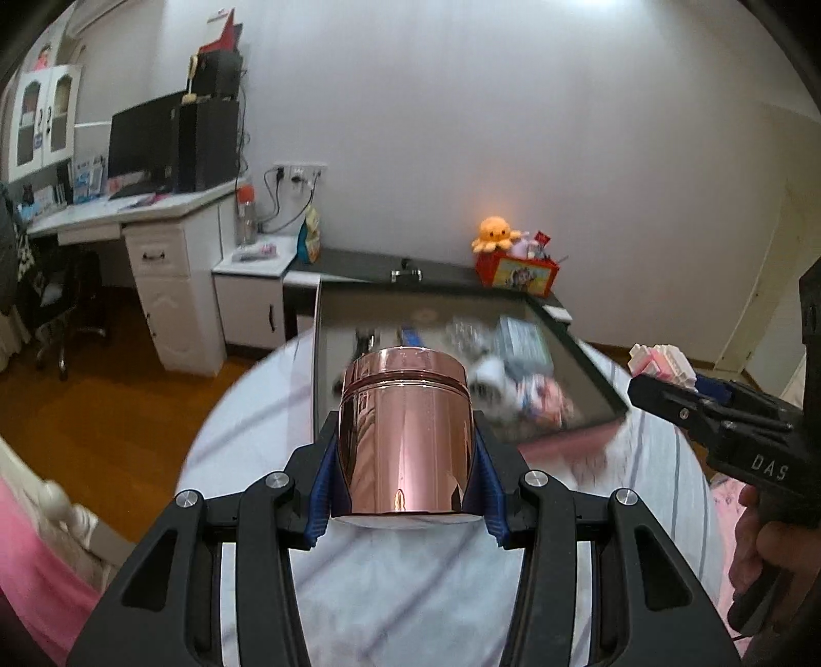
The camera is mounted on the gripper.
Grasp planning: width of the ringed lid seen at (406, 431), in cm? roughly 4.0 centimeters
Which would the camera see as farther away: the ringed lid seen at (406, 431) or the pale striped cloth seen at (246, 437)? the pale striped cloth
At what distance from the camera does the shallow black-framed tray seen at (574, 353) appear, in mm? roughly 320 millimeters
